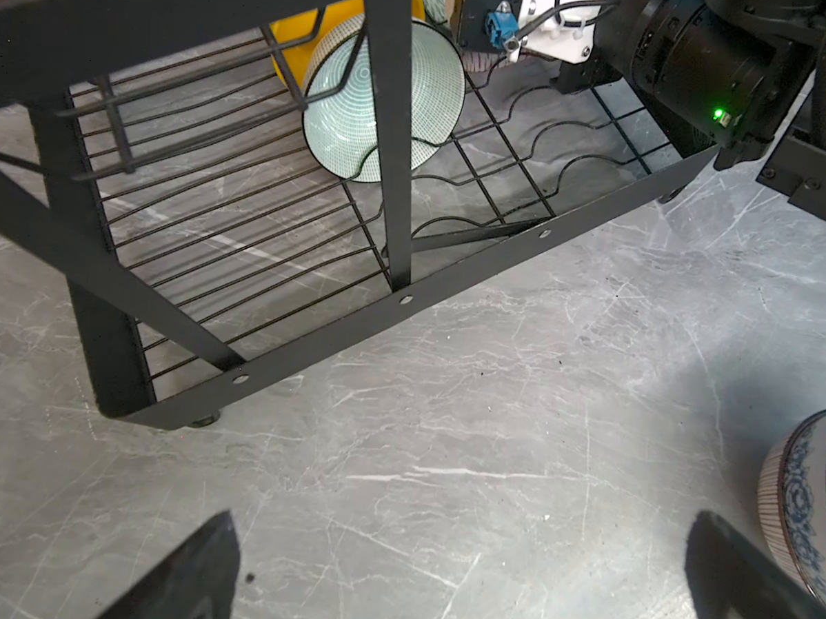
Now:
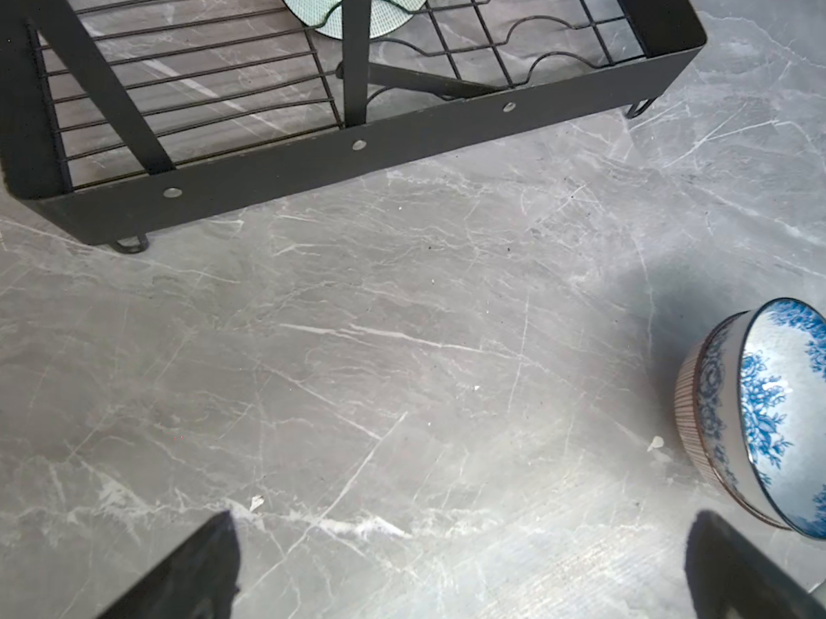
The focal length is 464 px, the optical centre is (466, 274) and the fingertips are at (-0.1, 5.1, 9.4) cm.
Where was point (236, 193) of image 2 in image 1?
[296, 363]
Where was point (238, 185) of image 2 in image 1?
[298, 357]
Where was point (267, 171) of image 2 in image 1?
[324, 340]
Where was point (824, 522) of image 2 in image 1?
out of view
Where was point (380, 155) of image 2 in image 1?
[426, 301]
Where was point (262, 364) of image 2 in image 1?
[334, 521]
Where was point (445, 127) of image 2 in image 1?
[485, 265]
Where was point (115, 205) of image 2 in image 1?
[191, 402]
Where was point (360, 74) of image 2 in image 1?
[404, 244]
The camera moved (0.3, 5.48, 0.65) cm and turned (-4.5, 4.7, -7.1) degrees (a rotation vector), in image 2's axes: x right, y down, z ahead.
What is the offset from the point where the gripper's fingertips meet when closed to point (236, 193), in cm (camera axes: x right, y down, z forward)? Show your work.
Match in image 1: (296, 363)
Lens distortion: small, but non-square pixels can throw off triangulation
Estimated depth ≈ 25.6 cm
Right of the camera ≈ -12.7 cm
Down from the camera ≈ -4.2 cm
From the fingertips = (right, down, depth) - fingertips = (-12.7, -4.2, 25.6) - (-0.1, 5.1, 9.4) = (-12.6, -9.3, 16.2) cm
Between the fingers? no
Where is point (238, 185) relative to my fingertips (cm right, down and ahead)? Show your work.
Match in image 1: (298, 357)
Lens distortion: small, but non-square pixels can throw off triangulation
Estimated depth ≈ 24.9 cm
Right of the camera ≈ -12.2 cm
Down from the camera ≈ -4.5 cm
From the fingertips = (right, down, depth) - fingertips = (-12.2, -4.5, 24.9) - (-0.1, 5.1, 9.4) = (-12.1, -9.6, 15.5) cm
Between the fingers? no
